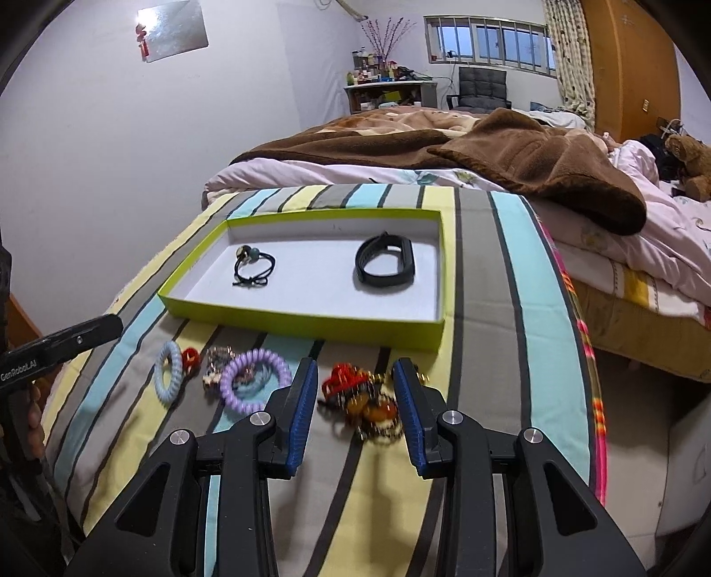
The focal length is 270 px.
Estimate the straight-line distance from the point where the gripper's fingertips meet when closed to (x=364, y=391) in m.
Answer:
0.030

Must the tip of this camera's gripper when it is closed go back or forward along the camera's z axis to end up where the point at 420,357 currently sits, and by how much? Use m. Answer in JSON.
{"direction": "forward", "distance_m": 0.059}

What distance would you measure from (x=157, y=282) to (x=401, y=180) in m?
0.484

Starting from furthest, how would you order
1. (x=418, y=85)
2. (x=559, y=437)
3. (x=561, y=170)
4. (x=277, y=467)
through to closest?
1. (x=418, y=85)
2. (x=561, y=170)
3. (x=559, y=437)
4. (x=277, y=467)

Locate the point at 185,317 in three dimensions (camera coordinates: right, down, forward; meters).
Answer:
(-0.178, 0.021, 0.251)

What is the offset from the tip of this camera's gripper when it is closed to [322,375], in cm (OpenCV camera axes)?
(-2.3, 1.9, 6.0)

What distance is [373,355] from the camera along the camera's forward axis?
0.642ft

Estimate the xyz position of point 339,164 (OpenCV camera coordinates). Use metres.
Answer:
(-0.037, -0.360, 0.674)

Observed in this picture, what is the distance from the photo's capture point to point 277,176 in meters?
0.641

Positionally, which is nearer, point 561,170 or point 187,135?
point 561,170

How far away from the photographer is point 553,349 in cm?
16.3

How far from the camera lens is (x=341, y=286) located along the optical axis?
251mm

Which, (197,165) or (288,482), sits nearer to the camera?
(288,482)

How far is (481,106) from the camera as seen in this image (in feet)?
5.615

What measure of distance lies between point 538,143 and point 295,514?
0.745 meters

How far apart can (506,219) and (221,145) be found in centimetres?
153.4

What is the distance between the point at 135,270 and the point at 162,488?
143.4 centimetres

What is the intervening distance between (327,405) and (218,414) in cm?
8.4

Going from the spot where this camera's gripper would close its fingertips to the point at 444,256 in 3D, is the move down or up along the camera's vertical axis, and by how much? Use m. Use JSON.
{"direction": "up", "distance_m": 0.072}

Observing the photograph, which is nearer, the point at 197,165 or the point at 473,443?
the point at 473,443

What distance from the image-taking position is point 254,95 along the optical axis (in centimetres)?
127.4

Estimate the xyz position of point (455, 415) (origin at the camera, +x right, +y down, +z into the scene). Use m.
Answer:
(0.032, 0.037, 0.076)

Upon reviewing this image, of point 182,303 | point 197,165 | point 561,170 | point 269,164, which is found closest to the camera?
point 182,303

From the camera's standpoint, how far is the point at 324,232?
31.6cm

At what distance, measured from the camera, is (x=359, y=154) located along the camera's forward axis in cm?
70.0

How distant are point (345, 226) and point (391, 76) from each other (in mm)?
2604

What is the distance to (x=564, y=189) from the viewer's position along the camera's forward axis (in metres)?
0.343
